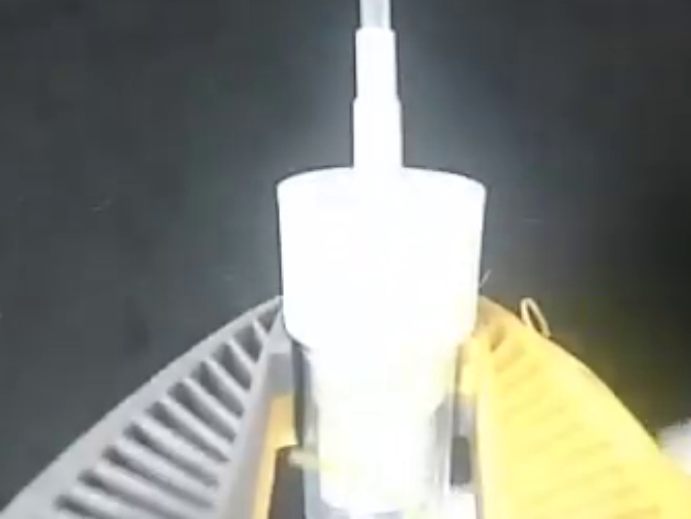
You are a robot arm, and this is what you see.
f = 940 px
Which has more distance from the camera: the spot at pixel x=495, y=25 or the spot at pixel x=178, y=265? spot at pixel x=178, y=265
How far away from the viewer does the spot at pixel x=195, y=493 sit (inches)? Leave out the unit. 3.7
Taking the spot at pixel x=512, y=269 as the reference, how far behind it is the spot at pixel x=3, y=441 in depth (inches)? Leave out the unit. 1.4
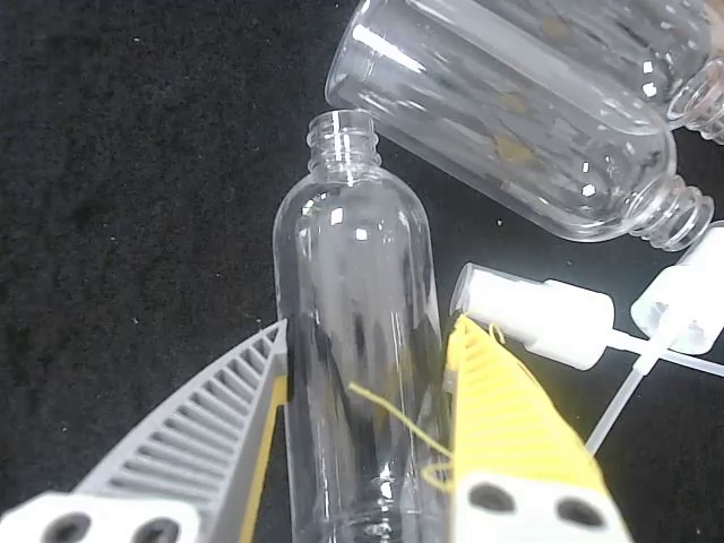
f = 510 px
Which has more distance from the camera: the spot at pixel x=74, y=41 or the spot at pixel x=509, y=465? spot at pixel x=74, y=41
How far away from the viewer does the spot at pixel x=181, y=292 sit (inches)? Leave out the unit. 6.3
Taking the spot at pixel x=518, y=506 as the reference, how far behind it is the spot at pixel x=497, y=286 in depth (inches)? Leave out the unit. 3.5
